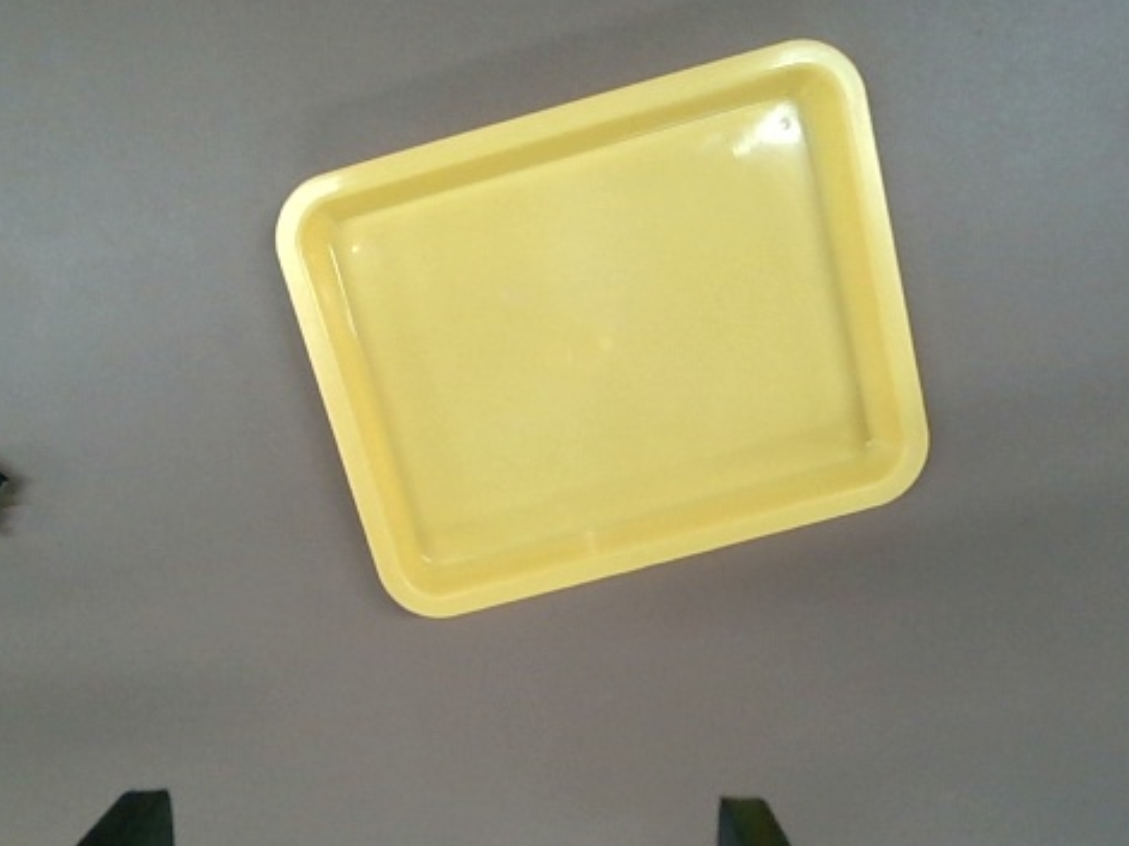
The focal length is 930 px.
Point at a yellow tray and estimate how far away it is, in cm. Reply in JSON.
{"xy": [602, 322], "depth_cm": 55.1}
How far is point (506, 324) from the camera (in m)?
0.551
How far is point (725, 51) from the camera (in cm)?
52.0
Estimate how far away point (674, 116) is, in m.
0.520
